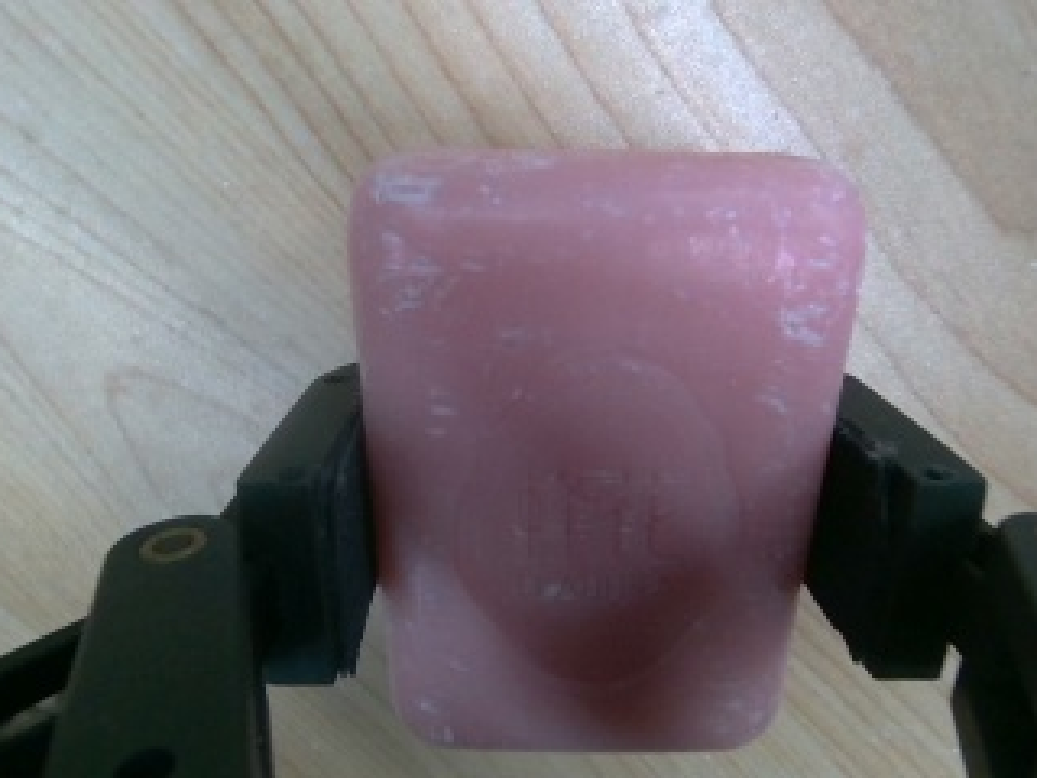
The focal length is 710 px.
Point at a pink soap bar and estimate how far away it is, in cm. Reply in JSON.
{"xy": [604, 296], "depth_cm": 5.9}
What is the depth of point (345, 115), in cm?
9.2
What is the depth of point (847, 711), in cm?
12.5
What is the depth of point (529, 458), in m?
0.065
